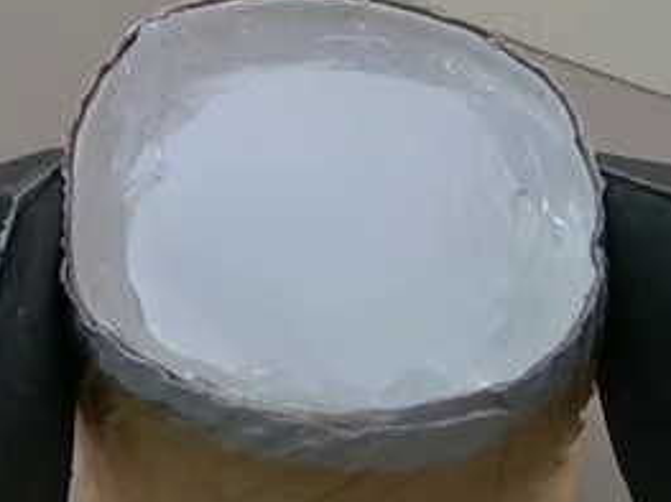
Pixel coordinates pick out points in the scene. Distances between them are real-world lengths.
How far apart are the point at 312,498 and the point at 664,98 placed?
0.19 m

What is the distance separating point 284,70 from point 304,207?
0.02 metres

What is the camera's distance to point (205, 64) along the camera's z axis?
104mm

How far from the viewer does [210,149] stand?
3.86 inches

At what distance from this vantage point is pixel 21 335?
0.07 m

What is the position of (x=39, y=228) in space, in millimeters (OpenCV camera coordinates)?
(-25, -2, 83)

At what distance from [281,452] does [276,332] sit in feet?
0.03

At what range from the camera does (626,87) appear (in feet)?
0.80

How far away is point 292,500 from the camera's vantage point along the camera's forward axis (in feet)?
0.26

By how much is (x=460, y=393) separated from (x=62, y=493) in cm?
3.3

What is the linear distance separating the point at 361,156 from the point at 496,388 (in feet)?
0.10

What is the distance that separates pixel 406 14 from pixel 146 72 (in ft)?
0.10

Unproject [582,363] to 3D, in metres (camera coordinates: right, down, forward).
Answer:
(0.020, 0.009, 0.088)

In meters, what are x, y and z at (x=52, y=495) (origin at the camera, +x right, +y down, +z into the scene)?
(-0.022, 0.019, 0.080)

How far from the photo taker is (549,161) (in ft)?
0.32

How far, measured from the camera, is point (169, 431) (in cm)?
8.0

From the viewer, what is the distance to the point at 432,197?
0.10 metres

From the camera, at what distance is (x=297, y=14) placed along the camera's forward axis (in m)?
0.11
